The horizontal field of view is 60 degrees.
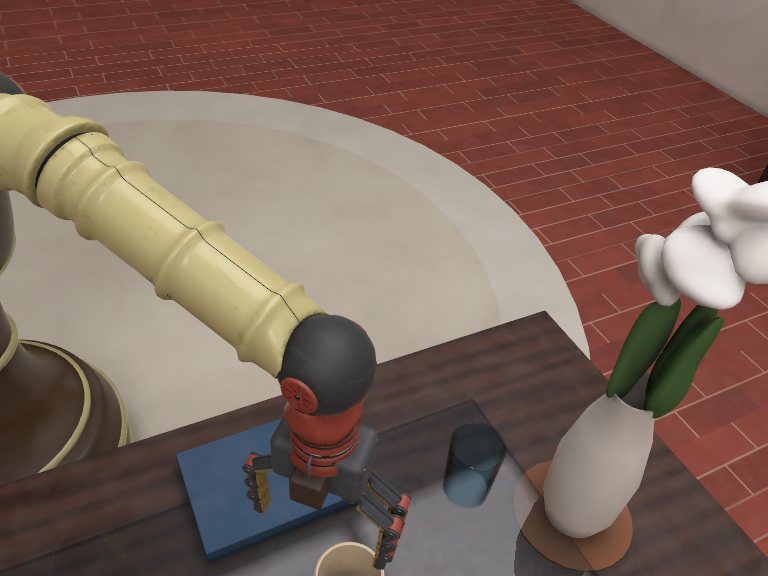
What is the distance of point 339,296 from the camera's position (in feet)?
6.642

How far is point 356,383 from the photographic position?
0.520m

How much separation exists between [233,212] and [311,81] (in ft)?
3.442

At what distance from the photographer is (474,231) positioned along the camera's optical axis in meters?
2.320

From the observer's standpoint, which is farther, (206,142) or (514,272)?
(206,142)

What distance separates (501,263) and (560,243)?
0.262m

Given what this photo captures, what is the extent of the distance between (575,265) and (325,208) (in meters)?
0.877

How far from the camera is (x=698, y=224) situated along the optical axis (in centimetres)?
67.8

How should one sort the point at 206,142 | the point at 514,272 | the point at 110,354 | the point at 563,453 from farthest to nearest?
the point at 206,142
the point at 514,272
the point at 110,354
the point at 563,453

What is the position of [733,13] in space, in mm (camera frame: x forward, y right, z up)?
(3185, 1665, 1308)

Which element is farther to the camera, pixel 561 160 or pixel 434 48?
pixel 434 48

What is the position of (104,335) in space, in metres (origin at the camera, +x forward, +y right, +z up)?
(1.836, -0.768, -0.130)

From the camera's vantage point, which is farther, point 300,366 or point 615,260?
point 615,260

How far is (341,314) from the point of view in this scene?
77.53 inches

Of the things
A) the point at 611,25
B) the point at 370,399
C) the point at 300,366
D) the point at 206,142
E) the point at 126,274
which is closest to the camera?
the point at 300,366

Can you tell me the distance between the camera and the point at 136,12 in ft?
11.371

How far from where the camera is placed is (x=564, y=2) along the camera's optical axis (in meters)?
4.097

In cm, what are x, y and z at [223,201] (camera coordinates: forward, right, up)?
(232.6, -55.9, 30.1)

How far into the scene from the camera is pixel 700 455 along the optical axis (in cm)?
171.2

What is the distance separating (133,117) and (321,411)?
249.4cm

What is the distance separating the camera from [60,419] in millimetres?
1365

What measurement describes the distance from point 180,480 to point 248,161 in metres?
1.715

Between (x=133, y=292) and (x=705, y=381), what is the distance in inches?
65.81
